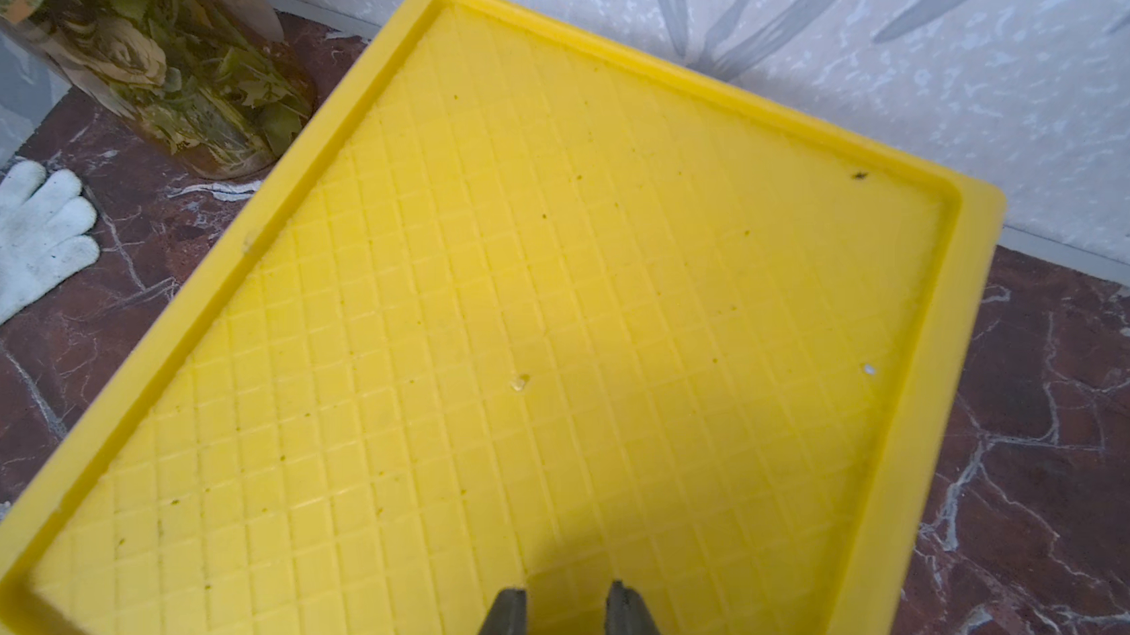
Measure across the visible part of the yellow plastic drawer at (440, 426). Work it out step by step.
True size ~ 19.0 cm
Endpoints: (158, 321), (897, 597)
Size in pixels = sqrt((897 - 158)**2 + (597 - 321)**2) = 789 px
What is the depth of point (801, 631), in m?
0.097
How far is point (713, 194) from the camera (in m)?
0.130
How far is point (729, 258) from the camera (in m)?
0.125
